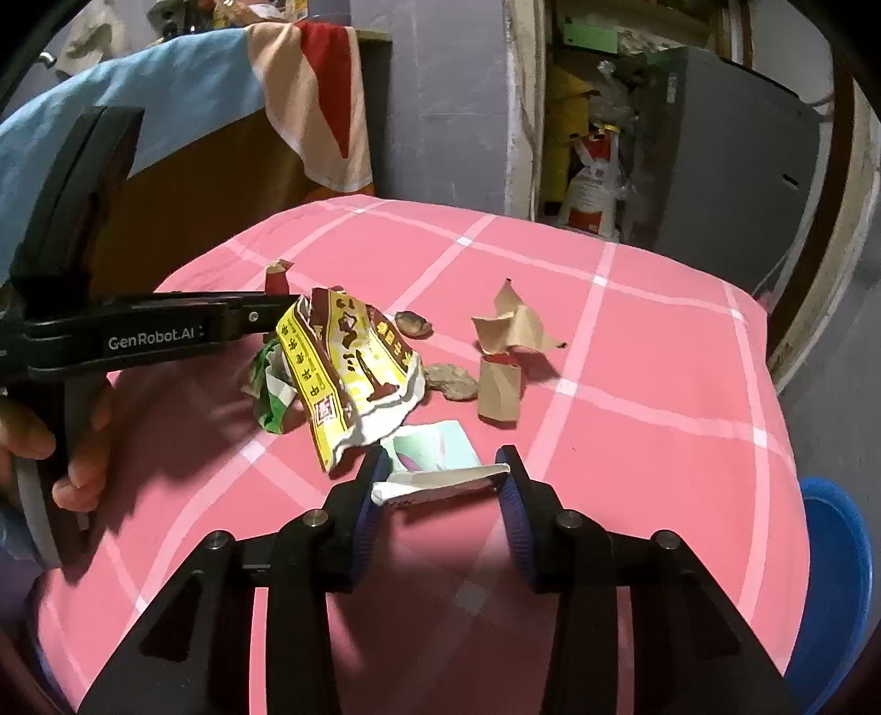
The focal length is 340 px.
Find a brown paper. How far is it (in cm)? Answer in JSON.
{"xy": [500, 378], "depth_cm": 12.8}
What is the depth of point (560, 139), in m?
1.112
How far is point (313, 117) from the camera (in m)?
0.328
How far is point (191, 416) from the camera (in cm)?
14.3
